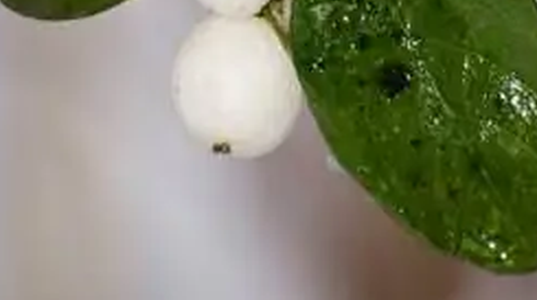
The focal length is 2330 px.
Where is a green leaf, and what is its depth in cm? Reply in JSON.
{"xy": [432, 82], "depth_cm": 18.1}
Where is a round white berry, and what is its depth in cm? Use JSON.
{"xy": [235, 86], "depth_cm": 18.8}
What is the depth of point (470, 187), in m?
0.18
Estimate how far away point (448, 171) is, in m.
0.18
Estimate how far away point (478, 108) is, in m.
0.18
